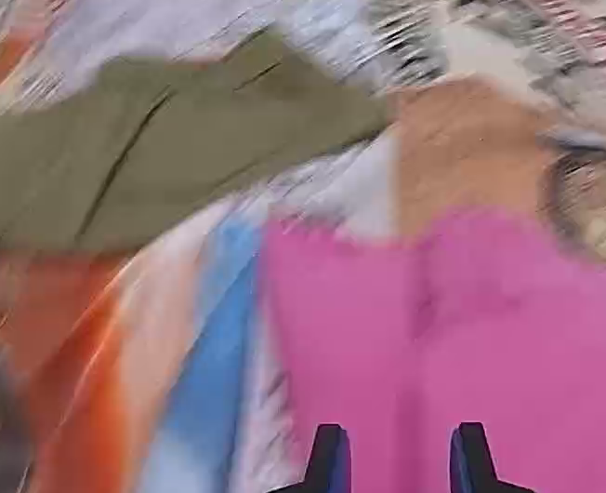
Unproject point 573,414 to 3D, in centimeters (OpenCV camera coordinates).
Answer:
(8.9, 5.5, 16.9)

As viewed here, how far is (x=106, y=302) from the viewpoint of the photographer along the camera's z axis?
0.994ft

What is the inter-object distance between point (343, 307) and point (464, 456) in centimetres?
11.8

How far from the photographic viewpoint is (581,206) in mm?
316

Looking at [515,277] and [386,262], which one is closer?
[515,277]

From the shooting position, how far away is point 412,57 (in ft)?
1.356

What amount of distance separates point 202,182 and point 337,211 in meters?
0.144

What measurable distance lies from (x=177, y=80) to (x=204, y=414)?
334 mm

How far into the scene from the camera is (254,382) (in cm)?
21.9

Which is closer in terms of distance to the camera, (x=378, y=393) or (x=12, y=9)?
(x=378, y=393)

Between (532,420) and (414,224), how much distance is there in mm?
140

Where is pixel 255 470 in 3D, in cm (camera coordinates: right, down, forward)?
(-1.9, 7.7, 18.9)

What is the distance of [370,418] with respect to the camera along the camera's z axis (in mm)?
179

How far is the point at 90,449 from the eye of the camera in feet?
0.824

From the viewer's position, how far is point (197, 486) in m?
0.190

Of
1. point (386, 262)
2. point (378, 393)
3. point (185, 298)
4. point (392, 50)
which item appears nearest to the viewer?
point (378, 393)

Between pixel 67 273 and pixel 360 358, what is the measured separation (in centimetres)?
22.0

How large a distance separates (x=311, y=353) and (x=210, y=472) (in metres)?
0.057

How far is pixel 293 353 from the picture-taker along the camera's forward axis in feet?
0.666

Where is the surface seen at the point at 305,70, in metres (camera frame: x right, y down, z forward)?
(-0.001, -0.143, 0.451)

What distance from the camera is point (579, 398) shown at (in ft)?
0.566

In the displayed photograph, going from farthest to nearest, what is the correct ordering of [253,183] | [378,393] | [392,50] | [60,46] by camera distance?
[60,46]
[392,50]
[253,183]
[378,393]

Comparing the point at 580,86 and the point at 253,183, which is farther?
the point at 580,86
